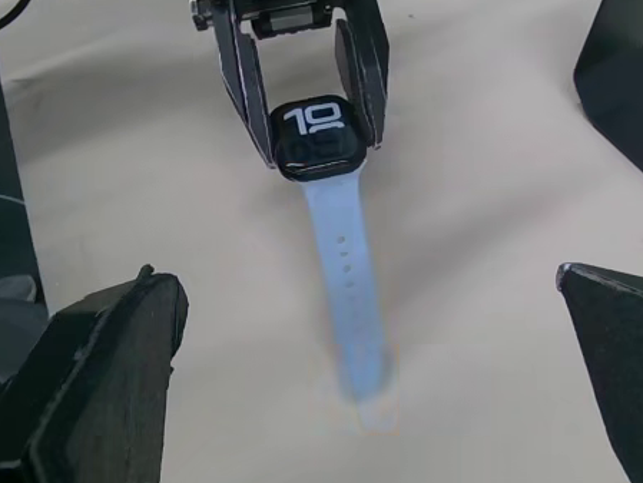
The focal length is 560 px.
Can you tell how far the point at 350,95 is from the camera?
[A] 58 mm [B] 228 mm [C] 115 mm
B
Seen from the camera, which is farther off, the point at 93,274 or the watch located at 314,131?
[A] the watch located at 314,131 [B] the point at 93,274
B
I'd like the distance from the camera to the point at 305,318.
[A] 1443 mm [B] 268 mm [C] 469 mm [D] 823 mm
B
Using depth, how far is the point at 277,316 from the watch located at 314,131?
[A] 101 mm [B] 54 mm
A
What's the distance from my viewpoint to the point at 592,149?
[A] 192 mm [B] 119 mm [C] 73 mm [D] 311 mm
D
